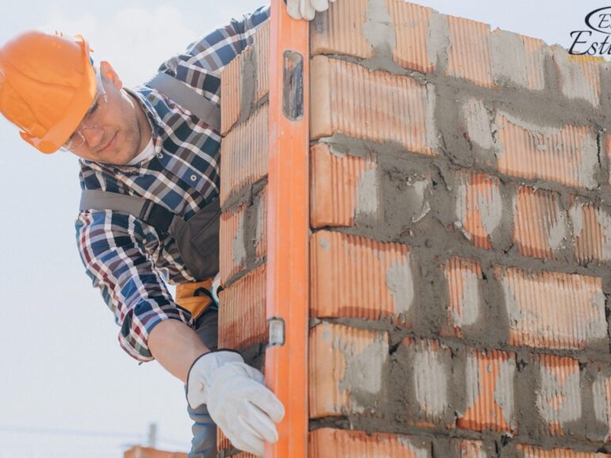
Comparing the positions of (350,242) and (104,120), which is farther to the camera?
(104,120)

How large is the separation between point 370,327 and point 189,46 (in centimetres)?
154

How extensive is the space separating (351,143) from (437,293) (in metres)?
0.46

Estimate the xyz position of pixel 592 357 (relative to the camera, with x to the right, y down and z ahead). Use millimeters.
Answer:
(814, 365, 2735)

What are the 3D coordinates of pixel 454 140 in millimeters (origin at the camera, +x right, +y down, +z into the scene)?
(422, -251, 2711)

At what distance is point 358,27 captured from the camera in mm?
2649

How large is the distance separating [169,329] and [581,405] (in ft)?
4.02

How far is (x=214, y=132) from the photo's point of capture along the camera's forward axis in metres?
3.31

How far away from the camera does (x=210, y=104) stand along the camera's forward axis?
3.31 metres

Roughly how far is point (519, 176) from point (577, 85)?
16.8 inches

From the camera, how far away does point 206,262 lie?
11.6 feet

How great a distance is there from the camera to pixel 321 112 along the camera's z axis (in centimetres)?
251

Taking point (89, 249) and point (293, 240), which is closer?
point (293, 240)

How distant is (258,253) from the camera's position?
2643 mm

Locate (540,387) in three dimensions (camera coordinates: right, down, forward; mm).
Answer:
(640, 432, 2616)

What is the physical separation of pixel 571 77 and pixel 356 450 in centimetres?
141

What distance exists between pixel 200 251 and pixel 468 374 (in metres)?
1.28

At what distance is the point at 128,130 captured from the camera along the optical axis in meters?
3.30

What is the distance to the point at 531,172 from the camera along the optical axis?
279 centimetres

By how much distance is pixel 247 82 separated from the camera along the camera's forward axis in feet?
9.47
